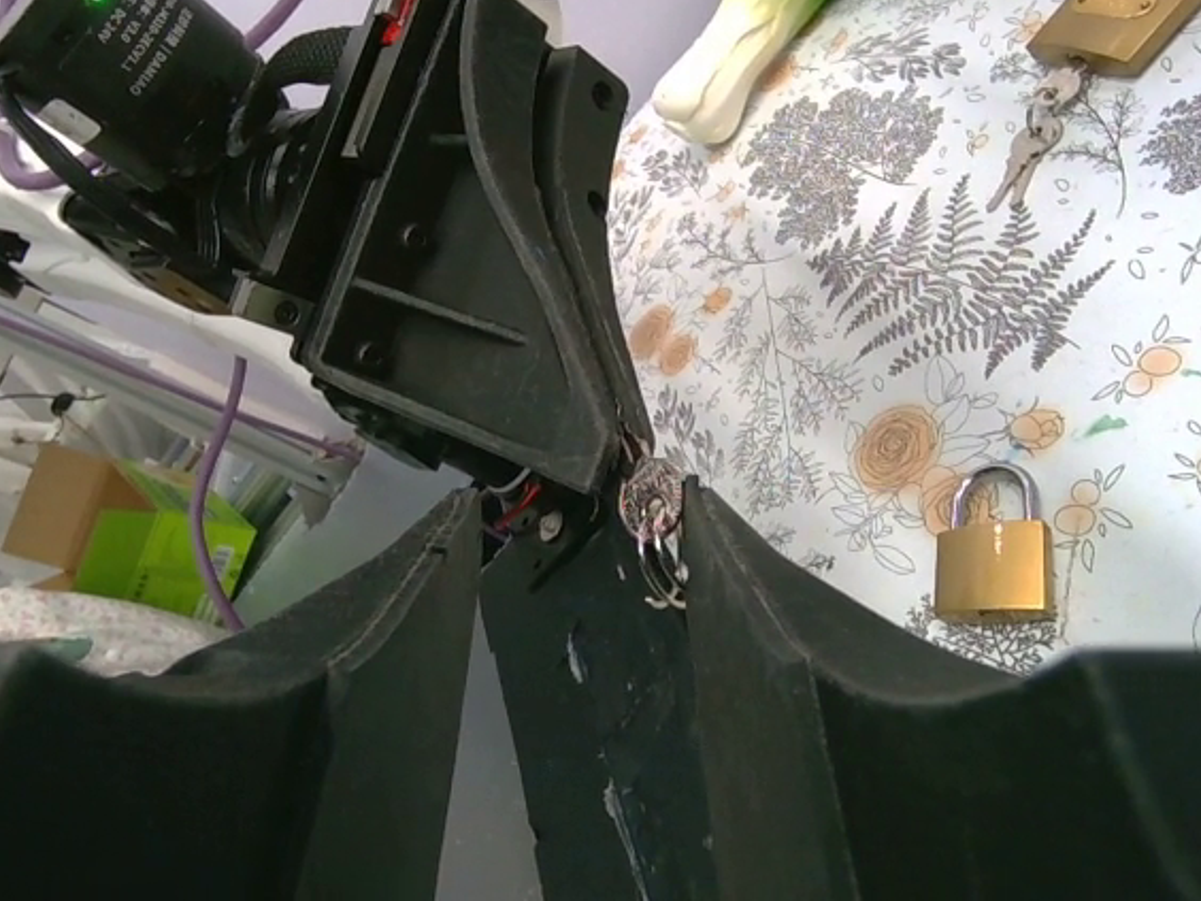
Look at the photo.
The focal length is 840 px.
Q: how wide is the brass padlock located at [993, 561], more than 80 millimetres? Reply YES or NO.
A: NO
